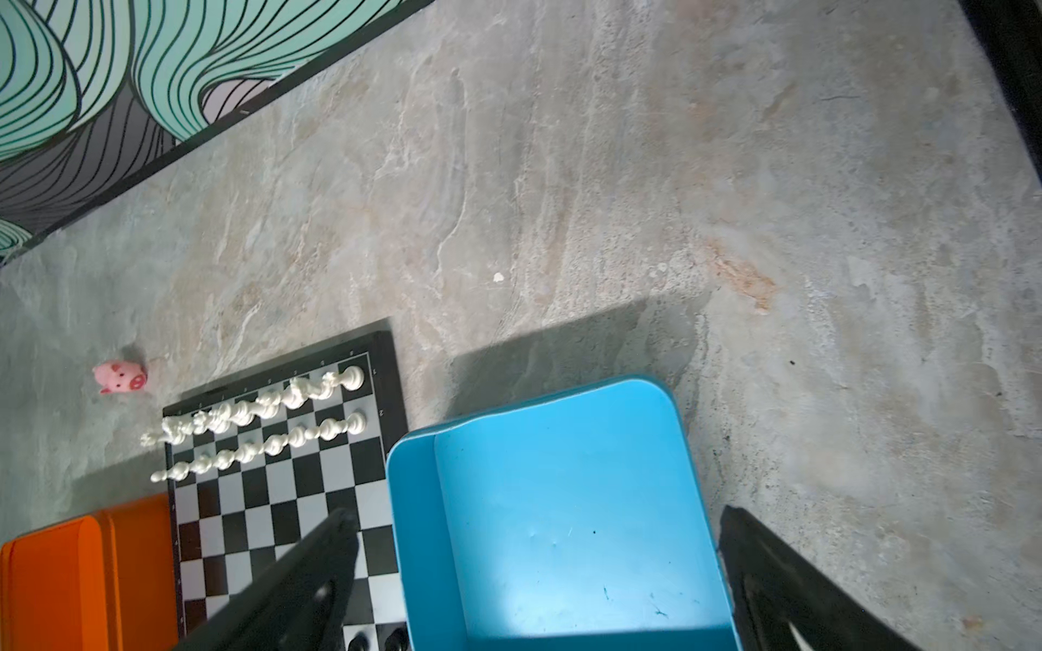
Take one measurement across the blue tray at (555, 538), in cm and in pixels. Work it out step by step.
Physical size ≈ 19.3 cm
Opposite edges: (401, 574), (703, 508)
Size in the image = √((703 − 401)² + (574 − 508)²) = 309 px
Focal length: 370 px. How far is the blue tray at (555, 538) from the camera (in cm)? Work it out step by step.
Distance = focal length × physical size ÷ size in the image = 370 × 19.3 ÷ 309 = 23.1 cm
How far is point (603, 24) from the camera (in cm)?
28.2
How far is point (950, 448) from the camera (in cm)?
19.8
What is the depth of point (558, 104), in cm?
28.8
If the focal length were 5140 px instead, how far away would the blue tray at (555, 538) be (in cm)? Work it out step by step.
Distance = focal length × physical size ÷ size in the image = 5140 × 19.3 ÷ 309 = 321.0 cm
